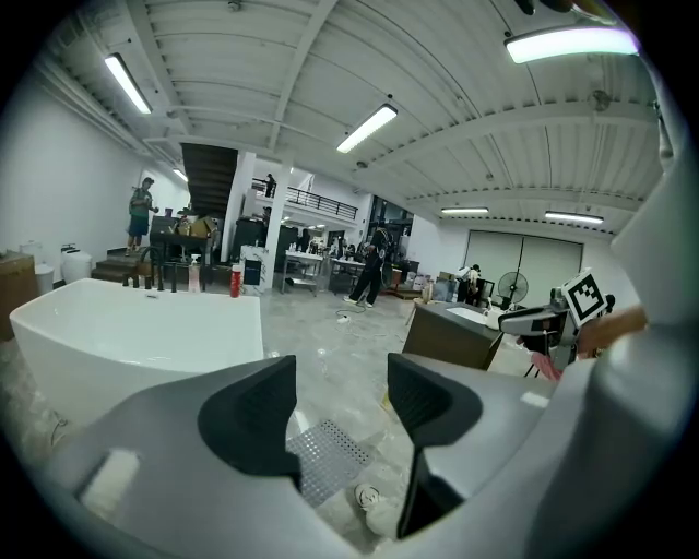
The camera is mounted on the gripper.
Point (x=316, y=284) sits 323.3cm from the camera.
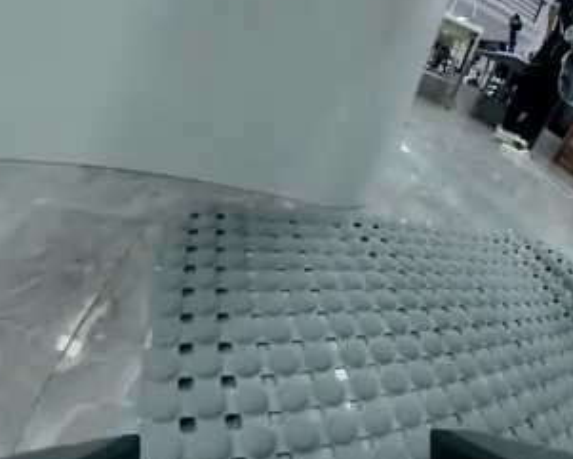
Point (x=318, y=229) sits 34.8cm from the camera.
